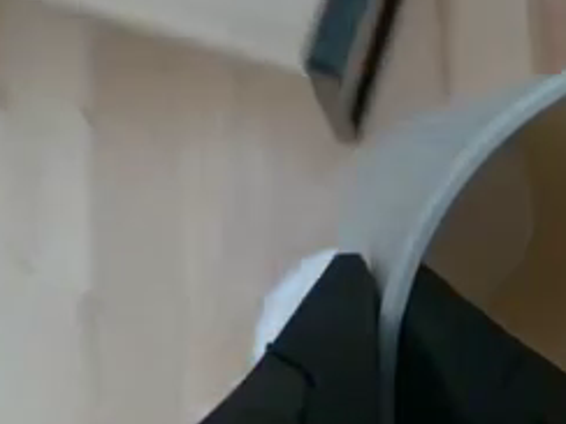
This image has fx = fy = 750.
- Let me know the depth of the surface at (325,54). Use cm. Answer in JSON.
- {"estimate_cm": 21.1}
- I need to know: is the surface at (242,70) over 22cm from the camera? Answer in JSON.
- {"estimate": true}
- Tell me if the surface at (163,147) is nearer to the camera than 20cm. Answer in JSON.
- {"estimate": false}
- Say whether the surface at (288,274) is located less than 48cm from the camera that shot this. Answer in JSON.
- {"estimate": true}
- How far would I have to move to get from the surface at (325,54) to the surface at (548,19) in a straight line (cm)? Answer in JSON.
- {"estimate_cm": 21.9}
- From the camera, how far is the surface at (495,75) (cm)? Answer in JSON.
- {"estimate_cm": 38.3}
- Depth reading at the surface at (492,68) (cm)? Answer in JSON.
- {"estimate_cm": 38.3}
- What is the distance between the camera and the surface at (548,19) (cm)? Answer in JSON.
- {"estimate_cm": 38.1}
